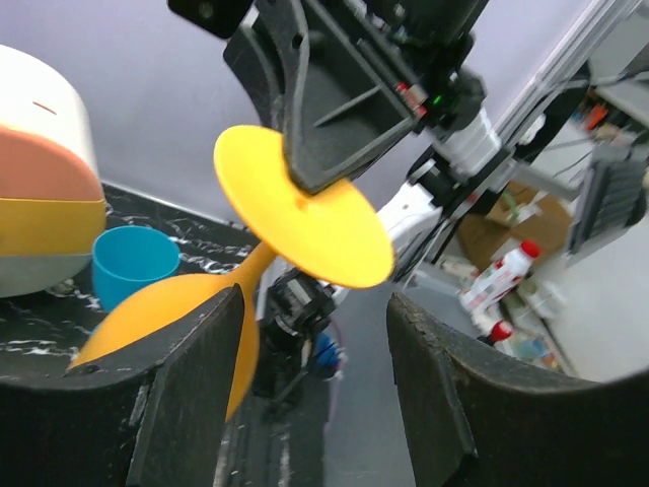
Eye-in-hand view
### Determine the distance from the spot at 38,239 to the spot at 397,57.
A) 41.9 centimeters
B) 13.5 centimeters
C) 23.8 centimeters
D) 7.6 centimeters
A

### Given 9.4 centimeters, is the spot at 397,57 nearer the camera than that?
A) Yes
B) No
B

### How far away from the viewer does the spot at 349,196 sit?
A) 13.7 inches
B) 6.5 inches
B

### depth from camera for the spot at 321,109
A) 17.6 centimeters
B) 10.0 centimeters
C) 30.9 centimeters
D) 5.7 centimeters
A

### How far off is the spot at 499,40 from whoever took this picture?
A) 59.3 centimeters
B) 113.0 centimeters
A

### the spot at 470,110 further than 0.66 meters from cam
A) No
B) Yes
A

